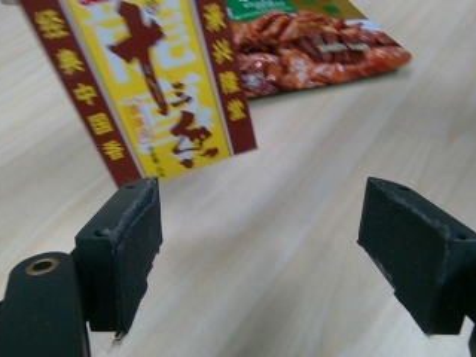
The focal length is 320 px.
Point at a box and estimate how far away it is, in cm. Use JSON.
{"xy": [142, 82], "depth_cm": 13.1}
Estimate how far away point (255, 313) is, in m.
0.151
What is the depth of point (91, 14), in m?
0.117
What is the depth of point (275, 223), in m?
0.178
